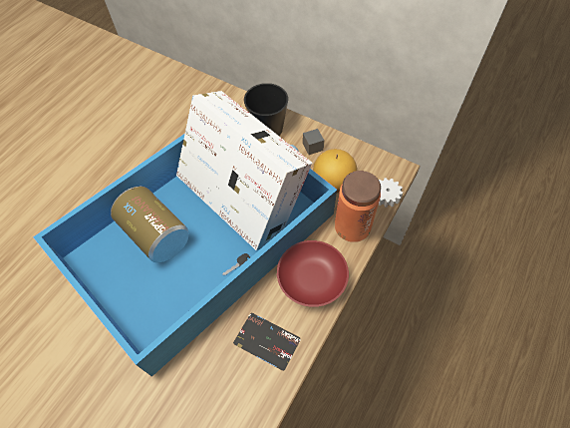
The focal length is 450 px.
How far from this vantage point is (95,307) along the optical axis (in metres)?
0.622

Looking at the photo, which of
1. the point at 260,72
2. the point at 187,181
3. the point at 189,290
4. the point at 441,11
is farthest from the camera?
the point at 260,72

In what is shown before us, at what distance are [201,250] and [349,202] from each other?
0.257 metres

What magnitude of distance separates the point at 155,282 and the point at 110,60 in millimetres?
538

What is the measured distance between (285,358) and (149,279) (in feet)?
0.808

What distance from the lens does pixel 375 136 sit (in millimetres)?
1240

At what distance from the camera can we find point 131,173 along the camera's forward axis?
0.737m

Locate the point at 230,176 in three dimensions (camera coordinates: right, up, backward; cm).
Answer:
(-8.3, 5.8, -69.7)

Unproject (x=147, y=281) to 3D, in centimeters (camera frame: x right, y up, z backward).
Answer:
(-21.5, -10.6, -71.7)

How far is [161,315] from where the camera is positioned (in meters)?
0.689

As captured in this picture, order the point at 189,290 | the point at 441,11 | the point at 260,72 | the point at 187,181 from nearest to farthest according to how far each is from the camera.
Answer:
the point at 189,290 < the point at 187,181 < the point at 441,11 < the point at 260,72

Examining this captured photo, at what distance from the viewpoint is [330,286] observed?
27.74 inches

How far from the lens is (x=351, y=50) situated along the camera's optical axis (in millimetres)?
1061

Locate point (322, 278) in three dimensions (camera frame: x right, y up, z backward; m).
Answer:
(0.059, -0.102, -0.713)

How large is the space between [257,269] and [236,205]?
0.107 meters

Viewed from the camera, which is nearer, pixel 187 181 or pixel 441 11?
pixel 187 181

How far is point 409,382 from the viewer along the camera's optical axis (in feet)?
4.483

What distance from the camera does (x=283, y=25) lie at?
111.3cm

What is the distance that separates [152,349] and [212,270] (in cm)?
16.8

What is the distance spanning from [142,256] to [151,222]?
0.083 m

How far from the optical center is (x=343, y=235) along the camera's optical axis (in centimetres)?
73.7

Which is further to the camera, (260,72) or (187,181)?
(260,72)
